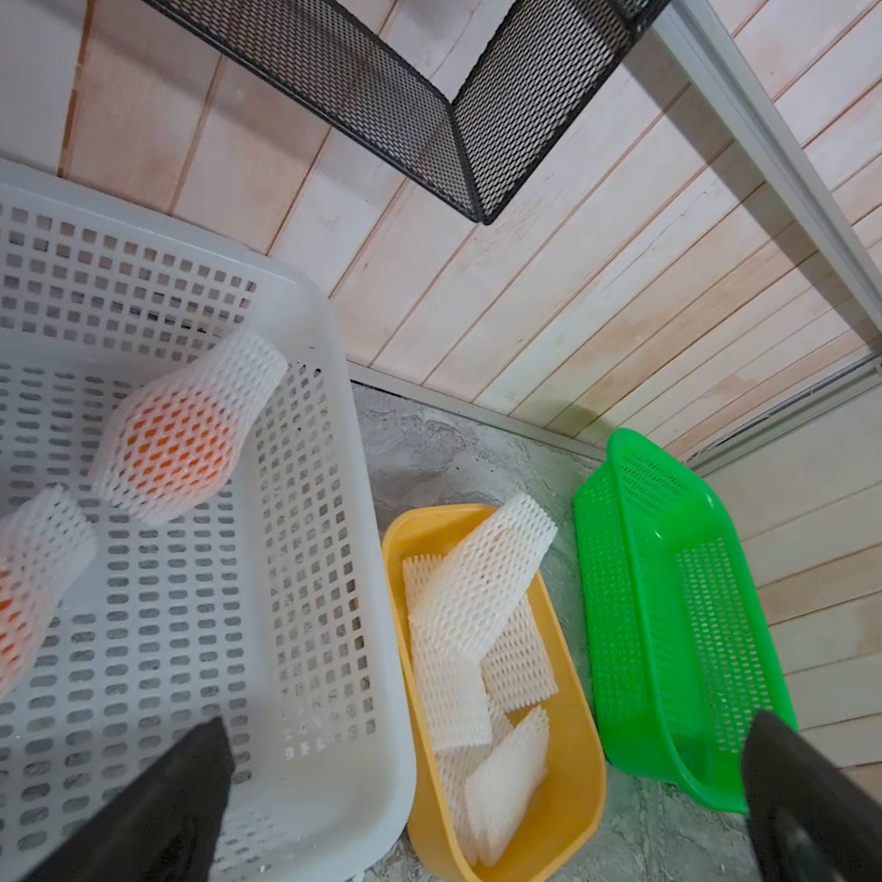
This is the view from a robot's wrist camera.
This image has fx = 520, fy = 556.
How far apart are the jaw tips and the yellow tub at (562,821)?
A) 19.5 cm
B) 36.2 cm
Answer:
B
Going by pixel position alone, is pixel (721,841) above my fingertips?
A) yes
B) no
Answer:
B
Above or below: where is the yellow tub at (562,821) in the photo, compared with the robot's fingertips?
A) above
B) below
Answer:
B
